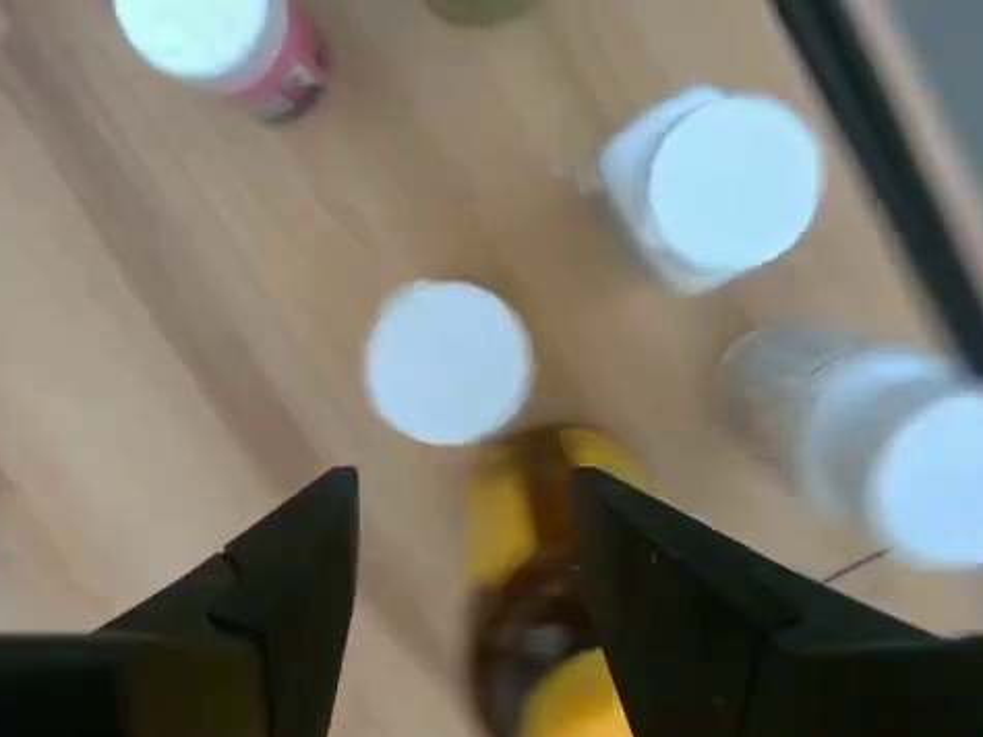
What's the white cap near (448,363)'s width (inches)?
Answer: About 1.8 in
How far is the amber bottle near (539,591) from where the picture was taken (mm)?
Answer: About 153 mm
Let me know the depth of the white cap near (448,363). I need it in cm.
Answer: About 18.1 cm
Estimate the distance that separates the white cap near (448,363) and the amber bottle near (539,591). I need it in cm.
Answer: About 6.3 cm
